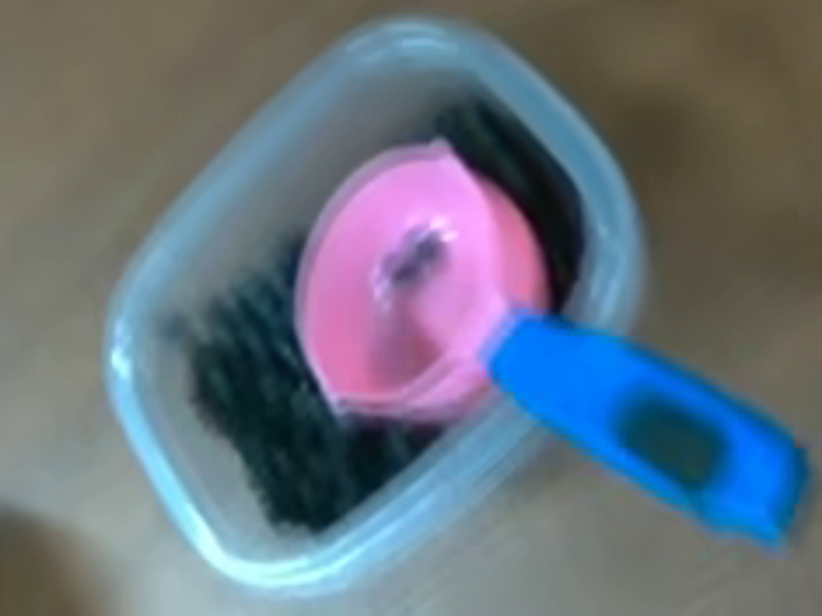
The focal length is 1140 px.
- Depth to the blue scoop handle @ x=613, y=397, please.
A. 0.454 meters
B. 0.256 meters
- B.
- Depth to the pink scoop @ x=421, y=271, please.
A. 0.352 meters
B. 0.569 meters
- A.
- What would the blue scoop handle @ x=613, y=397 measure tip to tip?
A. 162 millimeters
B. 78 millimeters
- B.
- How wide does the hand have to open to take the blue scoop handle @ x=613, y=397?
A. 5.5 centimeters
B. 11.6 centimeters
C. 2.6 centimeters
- C.
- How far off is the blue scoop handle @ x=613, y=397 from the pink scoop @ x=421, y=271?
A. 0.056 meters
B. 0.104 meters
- B.
